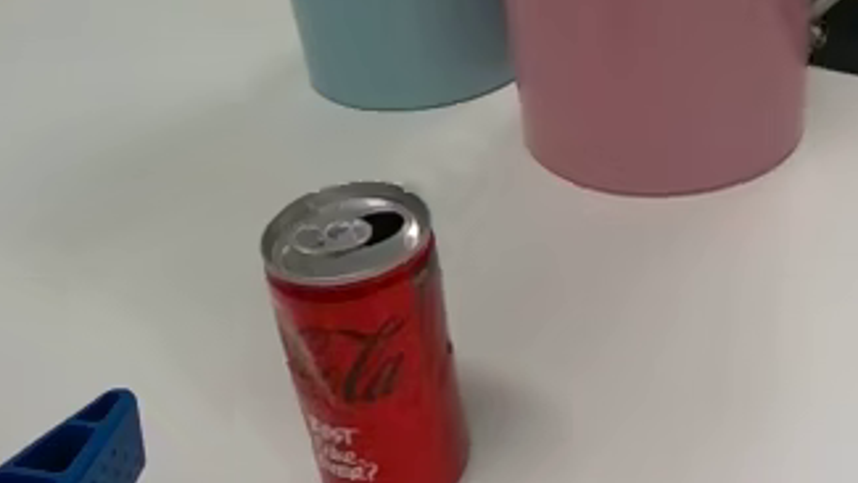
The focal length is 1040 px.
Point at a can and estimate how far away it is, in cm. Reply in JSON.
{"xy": [357, 299], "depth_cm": 29.8}
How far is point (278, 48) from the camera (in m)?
0.701
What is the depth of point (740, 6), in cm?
45.7
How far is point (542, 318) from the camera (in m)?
0.430
